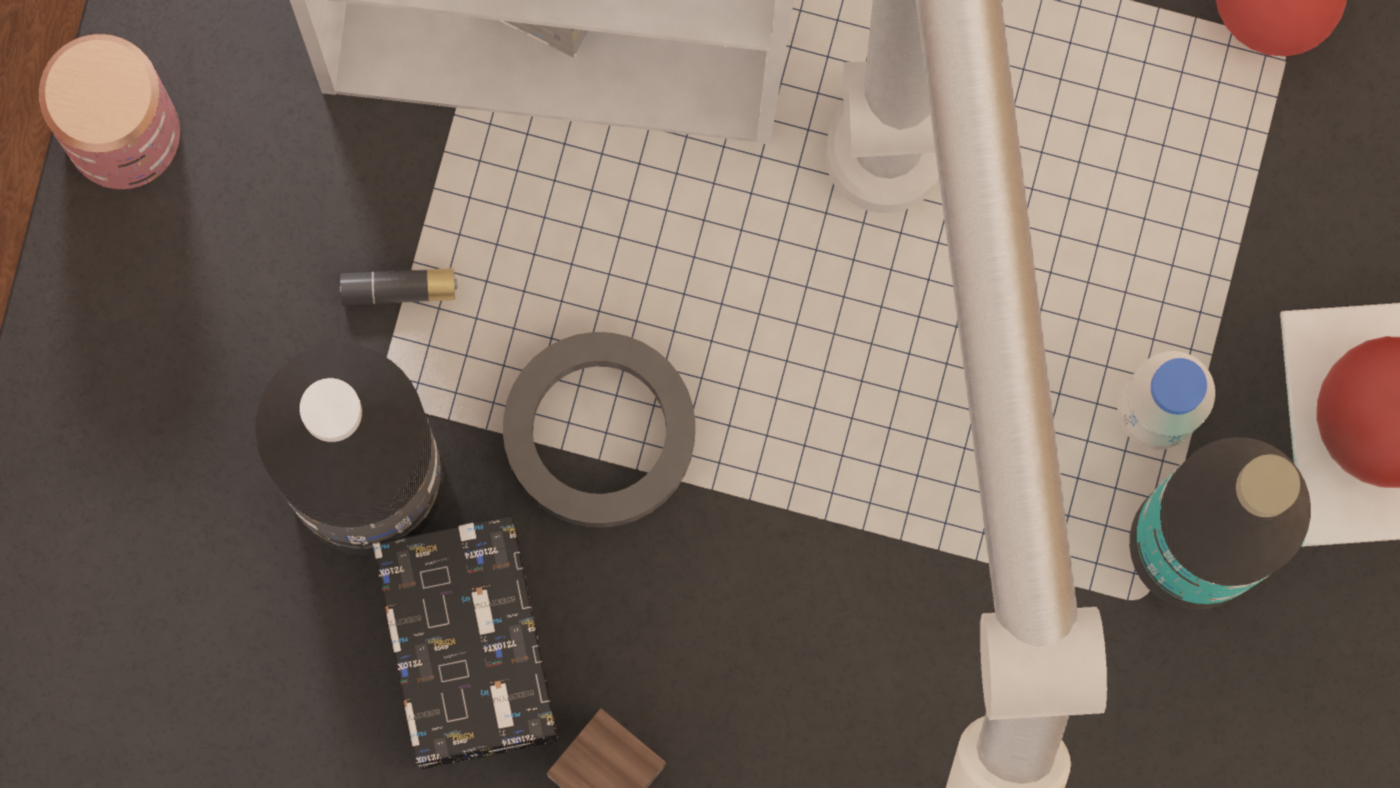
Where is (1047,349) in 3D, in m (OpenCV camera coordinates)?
(0.199, -0.025, 2.560)

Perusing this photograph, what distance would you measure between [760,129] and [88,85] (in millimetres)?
379

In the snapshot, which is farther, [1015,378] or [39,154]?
[39,154]

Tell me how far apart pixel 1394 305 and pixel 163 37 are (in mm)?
719

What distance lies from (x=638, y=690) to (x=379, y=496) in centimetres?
28.5

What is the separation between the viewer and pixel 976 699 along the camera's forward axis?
2.53 m

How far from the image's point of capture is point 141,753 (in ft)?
8.28

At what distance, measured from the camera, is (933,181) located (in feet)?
8.33

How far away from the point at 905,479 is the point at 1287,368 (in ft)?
0.74

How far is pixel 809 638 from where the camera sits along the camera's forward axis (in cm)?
253.7

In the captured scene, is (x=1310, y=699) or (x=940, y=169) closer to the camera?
(x=940, y=169)

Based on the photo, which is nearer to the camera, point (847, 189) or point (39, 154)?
point (847, 189)

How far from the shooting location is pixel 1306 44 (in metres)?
2.54

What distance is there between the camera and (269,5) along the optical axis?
2581mm

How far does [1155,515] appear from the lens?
241.8 cm

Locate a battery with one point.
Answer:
(398, 286)

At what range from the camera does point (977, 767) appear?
7.424ft

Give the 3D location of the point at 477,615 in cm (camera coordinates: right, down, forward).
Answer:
(-12.3, 12.2, 246.5)
